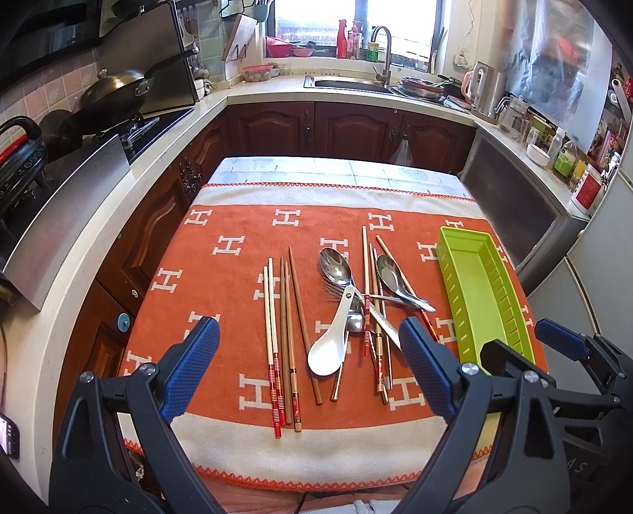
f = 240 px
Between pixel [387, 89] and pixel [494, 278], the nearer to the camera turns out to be pixel [494, 278].
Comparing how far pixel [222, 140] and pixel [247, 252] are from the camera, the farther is pixel [222, 140].
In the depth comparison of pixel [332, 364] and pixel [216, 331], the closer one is pixel [216, 331].
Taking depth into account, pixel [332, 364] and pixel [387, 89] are 1273 mm apart.
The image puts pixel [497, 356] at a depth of 94 mm.
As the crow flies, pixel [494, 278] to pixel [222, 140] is 962 mm.
